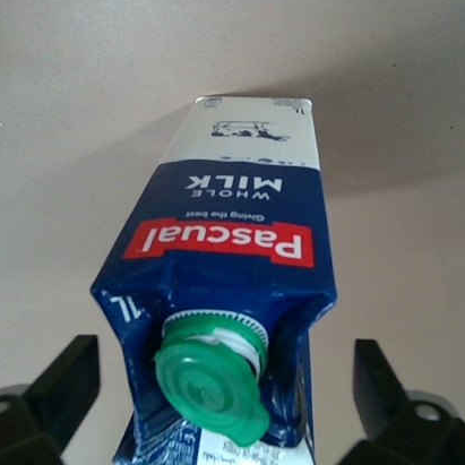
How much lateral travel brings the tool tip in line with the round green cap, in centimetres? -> 0.2 cm left
